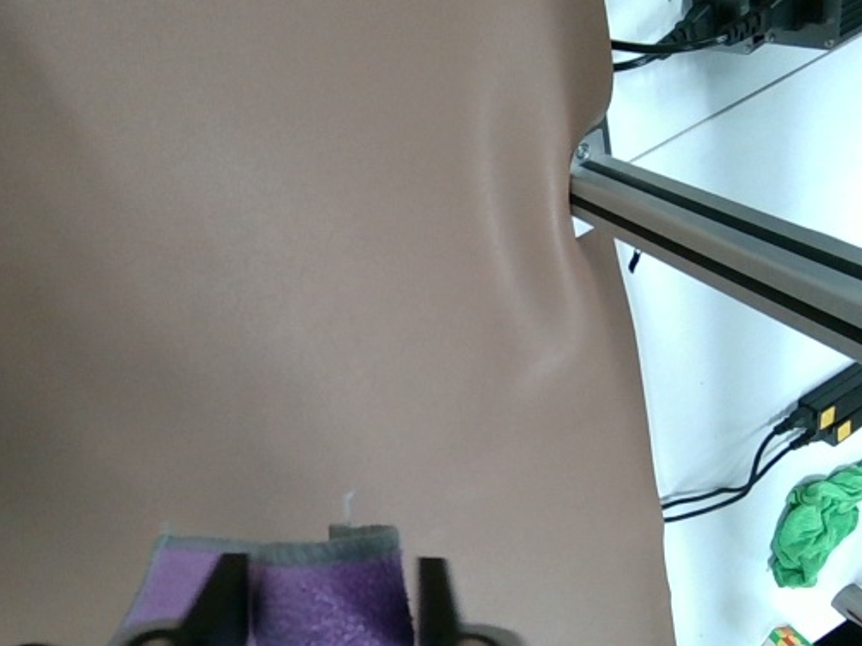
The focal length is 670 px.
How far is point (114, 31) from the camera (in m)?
0.359
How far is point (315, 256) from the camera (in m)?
0.470
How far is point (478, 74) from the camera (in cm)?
45.1
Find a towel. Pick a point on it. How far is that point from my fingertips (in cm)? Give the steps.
Where the fingertips would meet: at (332, 618), depth ~ 16.4 cm
Towel: at (821, 509), depth ~ 94.1 cm
Forward = object depth - fingertip depth = 94.1 - 16.4 = 77.7 cm
Right of the fingertips ~ 64.8 cm
Down from the fingertips ~ 14.2 cm
Total distance = sqrt(forward**2 + right**2 + down**2) = sqrt(77.7**2 + 64.8**2 + 14.2**2) = 102.2 cm
